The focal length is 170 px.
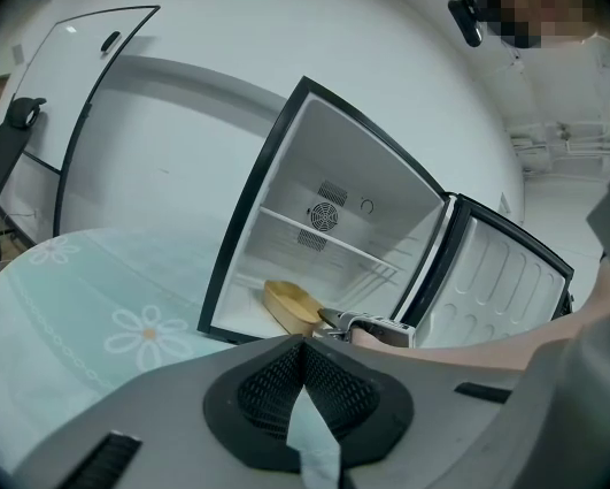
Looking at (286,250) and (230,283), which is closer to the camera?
(230,283)

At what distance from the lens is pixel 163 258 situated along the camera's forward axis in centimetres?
45.5

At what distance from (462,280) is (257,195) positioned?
440 mm

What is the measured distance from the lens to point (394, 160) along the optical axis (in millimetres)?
295

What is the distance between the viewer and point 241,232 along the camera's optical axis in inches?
9.67

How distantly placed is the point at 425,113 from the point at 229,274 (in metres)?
1.27

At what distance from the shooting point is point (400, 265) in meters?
0.40

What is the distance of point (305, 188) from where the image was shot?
463 mm

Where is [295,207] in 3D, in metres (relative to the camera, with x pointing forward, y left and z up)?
(0.469, 0.025, 0.101)

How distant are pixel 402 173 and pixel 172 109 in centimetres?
107.5

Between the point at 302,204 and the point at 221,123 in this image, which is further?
the point at 221,123

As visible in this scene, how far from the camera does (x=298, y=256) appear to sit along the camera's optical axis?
50.4 cm

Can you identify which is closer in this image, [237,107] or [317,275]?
[317,275]

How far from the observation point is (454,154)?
863 millimetres

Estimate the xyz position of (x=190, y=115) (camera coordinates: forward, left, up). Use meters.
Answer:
(0.668, 0.582, 0.655)

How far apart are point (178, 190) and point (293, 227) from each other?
2.271 feet

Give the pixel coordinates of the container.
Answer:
(290, 303)

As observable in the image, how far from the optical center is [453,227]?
0.31 m
